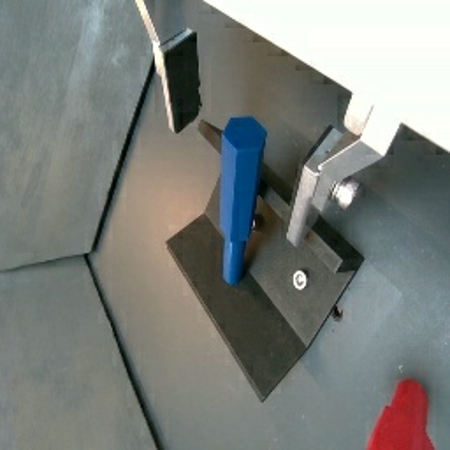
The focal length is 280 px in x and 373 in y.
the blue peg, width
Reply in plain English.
Approximately 21 mm.
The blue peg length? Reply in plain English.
Roughly 94 mm at its longest.
